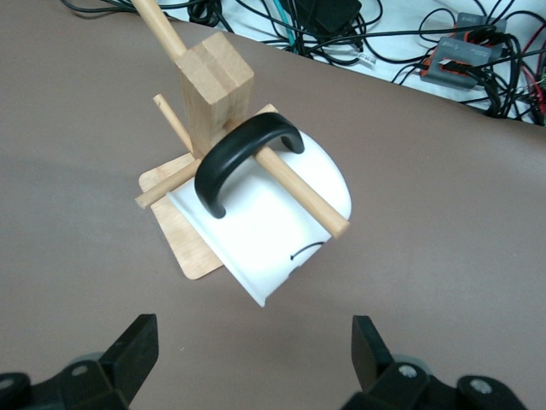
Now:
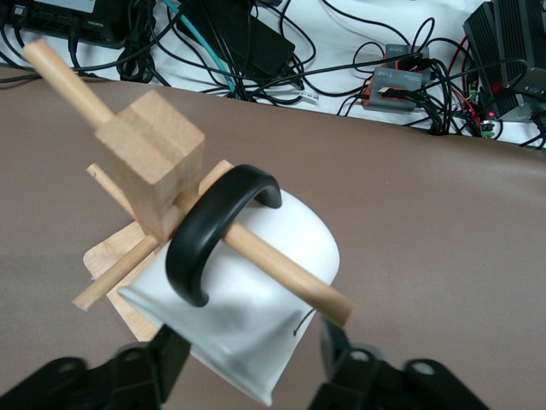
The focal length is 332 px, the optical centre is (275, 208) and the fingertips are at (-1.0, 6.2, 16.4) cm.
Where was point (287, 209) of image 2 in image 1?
[308, 154]
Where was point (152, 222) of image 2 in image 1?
[203, 143]
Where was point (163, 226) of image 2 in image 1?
[211, 146]
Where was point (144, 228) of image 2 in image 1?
[195, 153]
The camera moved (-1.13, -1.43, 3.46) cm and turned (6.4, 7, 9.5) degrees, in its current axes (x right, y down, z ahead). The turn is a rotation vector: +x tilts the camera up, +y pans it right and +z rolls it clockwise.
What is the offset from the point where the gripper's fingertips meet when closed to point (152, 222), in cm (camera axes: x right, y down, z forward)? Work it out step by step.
In image 1: (203, 143)
Lens distortion: small
Without the rotation = (203, 143) rotated by (-6.4, -7, -9.5) degrees = (154, 195)
Disparity in y = 195 - 222 = -27 px
Pixels from centre = 195 - 208 = -13 px
Depth = (focal length * move down - pixels from centre * move ahead) / disparity = (332 * (-1.43) - (-13) * 3.46) / (-27) = (-474.76 - (-44.98)) / (-27) = -429.78 / (-27) = 15.9 cm
Right of the camera = (x - centre x) * depth / focal length = (152 - 275) * 15.9 / 332 = -5.9 cm
Down from the camera = (y - centre y) * depth / focal length = (222 - 208) * 15.9 / 332 = 0.7 cm
From the fingertips = (right, down, depth) - fingertips = (-5.9, 0.7, 15.9) - (-1.0, 6.2, 16.4) = (-4.9, -5.5, -0.5) cm
Between the fingers? no
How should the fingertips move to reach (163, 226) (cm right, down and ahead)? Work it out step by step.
In image 1: (211, 146)
Lens distortion: small
Without the rotation = (211, 146) rotated by (-6.4, -7, -9.5) degrees = (162, 197)
Disparity in y = 197 - 226 = -29 px
Pixels from centre = 197 - 208 = -11 px
Depth = (focal length * move down - pixels from centre * move ahead) / disparity = (332 * (-1.43) - (-11) * 3.46) / (-29) = (-474.76 - (-38.06)) / (-29) = -436.7 / (-29) = 15.1 cm
Right of the camera = (x - centre x) * depth / focal length = (163 - 275) * 15.1 / 332 = -5.1 cm
Down from the camera = (y - centre y) * depth / focal length = (226 - 208) * 15.1 / 332 = 0.8 cm
From the fingertips = (right, down, depth) - fingertips = (-5.1, 0.8, 15.1) - (-1.0, 6.2, 16.4) = (-4.1, -5.4, -1.3) cm
Between the fingers? no
